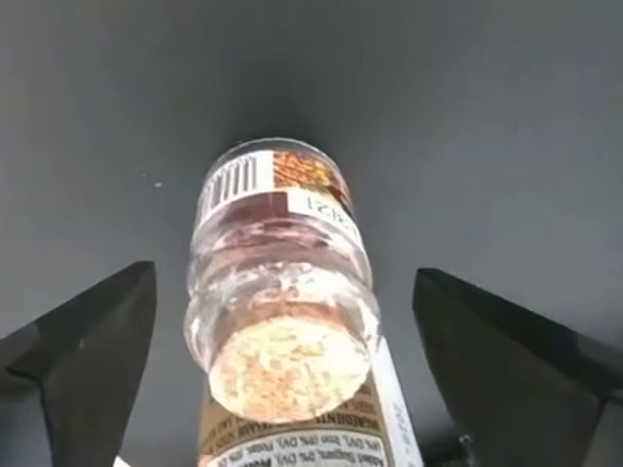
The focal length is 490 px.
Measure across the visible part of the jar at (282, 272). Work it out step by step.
Real span ≈ 6.5 cm
Endpoints: (282, 138), (282, 422)
Apparent span = 422 - 138 = 284 px
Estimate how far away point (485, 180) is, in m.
0.134
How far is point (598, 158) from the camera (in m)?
0.130
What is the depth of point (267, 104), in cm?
12.3
